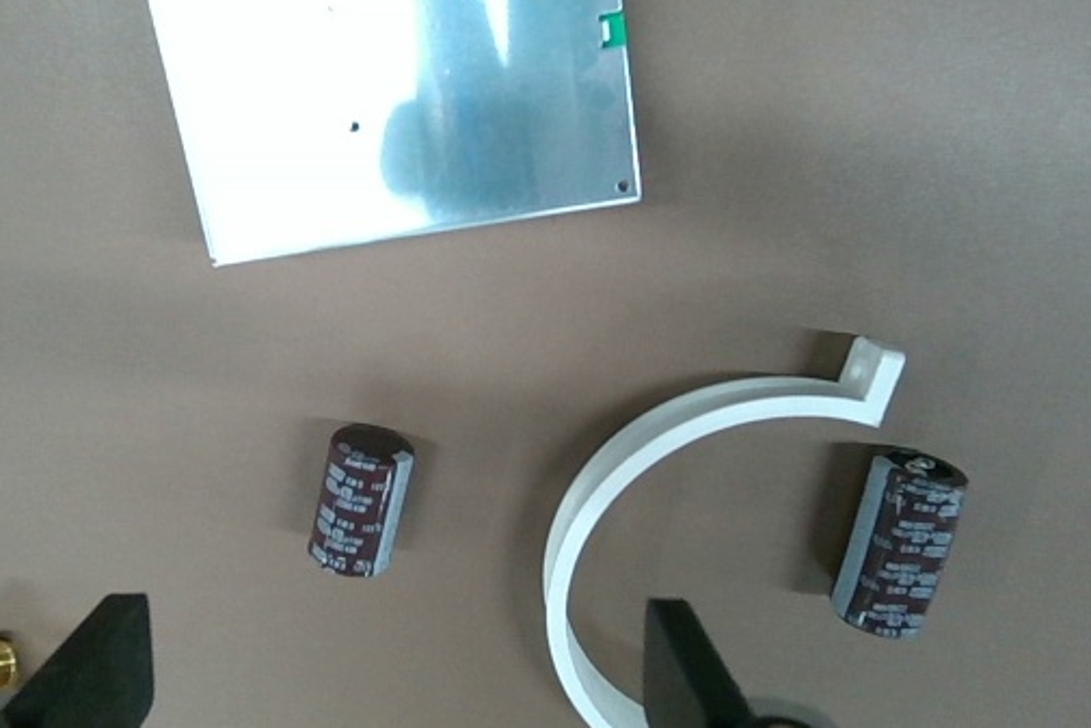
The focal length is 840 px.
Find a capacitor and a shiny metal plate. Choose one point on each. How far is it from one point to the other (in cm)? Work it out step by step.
Capacitor: pixel (910, 500), depth ~ 27.8 cm
Shiny metal plate: pixel (392, 46), depth ~ 23.4 cm
Offset across the image ~ 21.8 cm
Depth offset = 27.8 - 23.4 = 4.4 cm
Total distance = sqrt(offset across the image**2 + depth offset**2) = sqrt(21.8**2 + 4.4**2) = 22.2 cm
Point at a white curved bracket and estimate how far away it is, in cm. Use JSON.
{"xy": [858, 398], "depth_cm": 27.4}
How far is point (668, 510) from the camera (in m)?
0.313
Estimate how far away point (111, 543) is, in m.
0.327
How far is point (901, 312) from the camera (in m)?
0.288
